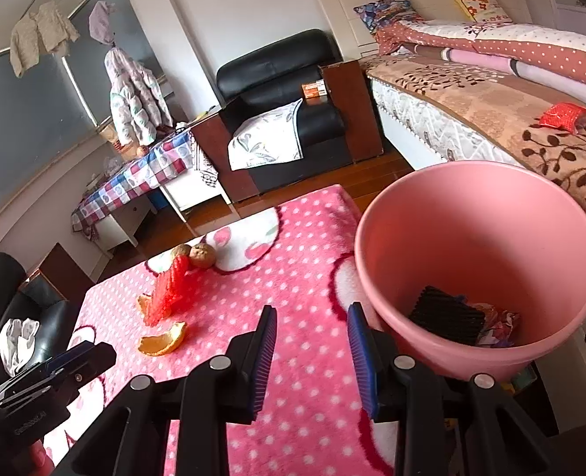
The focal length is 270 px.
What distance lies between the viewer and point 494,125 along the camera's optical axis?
0.35m

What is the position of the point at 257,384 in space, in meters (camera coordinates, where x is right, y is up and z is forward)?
(-0.012, -0.045, 0.076)

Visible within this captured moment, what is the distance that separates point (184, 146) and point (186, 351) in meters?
1.36

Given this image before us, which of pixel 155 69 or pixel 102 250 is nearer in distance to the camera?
pixel 155 69

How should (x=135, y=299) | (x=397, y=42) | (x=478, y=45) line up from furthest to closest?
(x=397, y=42), (x=478, y=45), (x=135, y=299)

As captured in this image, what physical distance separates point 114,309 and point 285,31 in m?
1.93

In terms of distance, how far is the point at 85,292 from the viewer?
988 millimetres

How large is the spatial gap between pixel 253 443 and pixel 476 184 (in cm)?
32.9

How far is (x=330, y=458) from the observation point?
0.13 meters

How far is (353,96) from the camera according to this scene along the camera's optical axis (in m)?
1.16

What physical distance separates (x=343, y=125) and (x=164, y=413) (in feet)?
4.44

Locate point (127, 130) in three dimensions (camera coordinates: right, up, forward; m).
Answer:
(-1.083, 0.695, 1.429)

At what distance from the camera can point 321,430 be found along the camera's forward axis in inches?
5.91

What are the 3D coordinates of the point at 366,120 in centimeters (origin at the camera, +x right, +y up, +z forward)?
(35.7, 58.8, 123.6)

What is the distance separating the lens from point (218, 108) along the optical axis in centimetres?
136.8

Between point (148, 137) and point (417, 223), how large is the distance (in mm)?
1763

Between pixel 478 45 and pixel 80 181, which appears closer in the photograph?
pixel 478 45

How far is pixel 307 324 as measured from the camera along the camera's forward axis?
8.76 inches

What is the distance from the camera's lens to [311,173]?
142.8 cm

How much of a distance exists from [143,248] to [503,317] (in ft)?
6.66

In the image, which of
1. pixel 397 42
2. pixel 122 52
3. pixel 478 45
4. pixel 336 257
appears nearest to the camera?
pixel 336 257

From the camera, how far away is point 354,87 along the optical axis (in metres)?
1.13
